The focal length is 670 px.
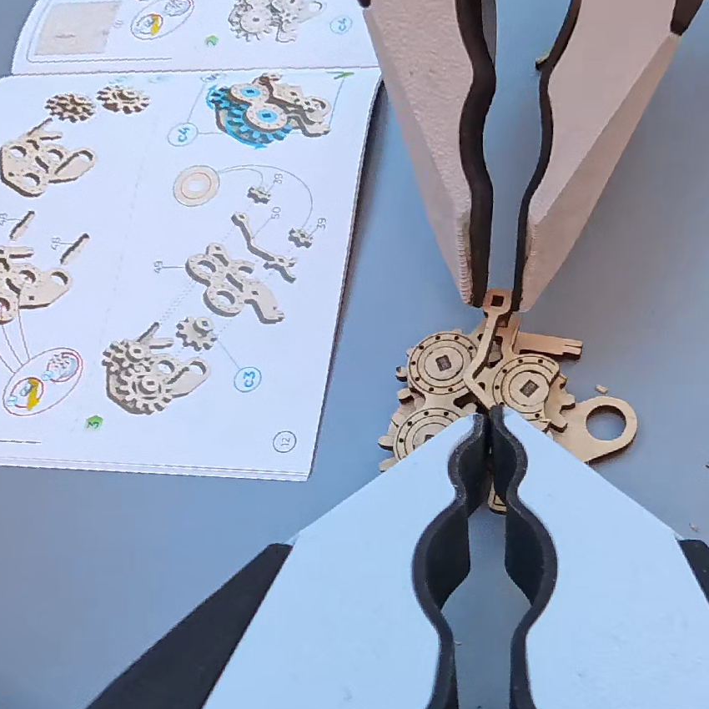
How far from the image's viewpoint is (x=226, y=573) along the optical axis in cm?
17.2

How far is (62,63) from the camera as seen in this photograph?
29.7 cm

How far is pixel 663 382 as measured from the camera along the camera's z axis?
16.7 cm

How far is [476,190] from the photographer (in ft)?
0.505

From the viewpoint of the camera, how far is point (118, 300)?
228mm

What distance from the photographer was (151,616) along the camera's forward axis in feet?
0.563

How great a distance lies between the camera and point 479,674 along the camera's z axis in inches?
5.57
